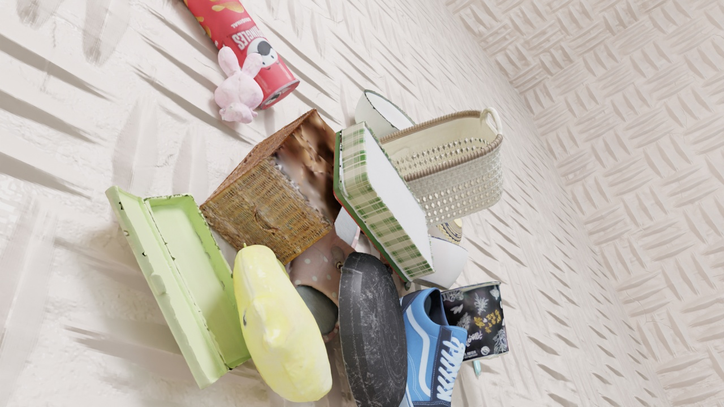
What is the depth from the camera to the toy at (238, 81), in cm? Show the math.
Edge pixels: (231, 48), (224, 120)
True size across the line of sight ~ 9.8 cm
Size in the image = sqrt((231 - 224)**2 + (120 - 48)**2) = 72 px
Focal length ~ 520 px
Distance from the camera = focal length * true size / size in the image = 520 * 9.8 / 72 = 70.8 cm
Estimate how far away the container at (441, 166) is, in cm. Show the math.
Edge pixels: (391, 161), (501, 121)
True size across the line of sight ~ 20.0 cm
Size in the image = sqrt((501 - 391)**2 + (161 - 121)**2) = 117 px
Distance from the camera = focal length * true size / size in the image = 520 * 20.0 / 117 = 88.9 cm
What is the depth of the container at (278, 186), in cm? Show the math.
Edge pixels: (215, 231), (334, 132)
True size across the line of sight ~ 19.1 cm
Size in the image = sqrt((334 - 215)**2 + (231 - 132)**2) = 155 px
Distance from the camera = focal length * true size / size in the image = 520 * 19.1 / 155 = 64.1 cm
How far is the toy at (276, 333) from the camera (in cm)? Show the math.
Edge pixels: (243, 247), (312, 401)
True size across the line of sight ~ 16.5 cm
Size in the image = sqrt((312 - 243)**2 + (401 - 247)**2) = 169 px
Distance from the camera = focal length * true size / size in the image = 520 * 16.5 / 169 = 50.8 cm
